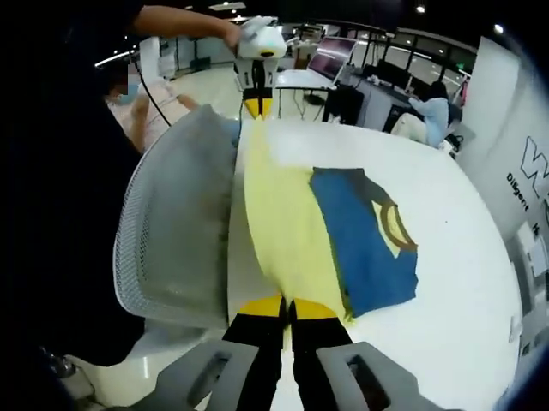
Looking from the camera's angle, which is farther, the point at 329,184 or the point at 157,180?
the point at 329,184

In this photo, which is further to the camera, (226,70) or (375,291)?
(226,70)

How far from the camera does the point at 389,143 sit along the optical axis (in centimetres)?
60.8

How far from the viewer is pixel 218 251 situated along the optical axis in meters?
0.304

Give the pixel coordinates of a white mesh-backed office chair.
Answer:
(176, 231)

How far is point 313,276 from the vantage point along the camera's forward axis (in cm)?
27.4

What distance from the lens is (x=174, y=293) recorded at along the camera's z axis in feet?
0.565

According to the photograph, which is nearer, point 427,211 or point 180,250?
point 180,250

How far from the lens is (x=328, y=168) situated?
0.445m

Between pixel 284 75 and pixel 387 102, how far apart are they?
66.61 inches

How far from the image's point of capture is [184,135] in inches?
10.94

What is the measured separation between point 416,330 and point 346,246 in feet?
0.752

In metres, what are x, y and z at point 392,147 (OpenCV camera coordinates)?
(0.422, -0.262, 0.588)

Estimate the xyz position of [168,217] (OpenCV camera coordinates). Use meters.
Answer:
(-0.162, 0.005, 0.217)

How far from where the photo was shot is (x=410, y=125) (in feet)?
4.878

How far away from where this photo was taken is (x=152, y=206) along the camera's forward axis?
0.190 meters

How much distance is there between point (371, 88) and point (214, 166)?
8.106ft

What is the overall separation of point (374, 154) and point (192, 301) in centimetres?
61.9
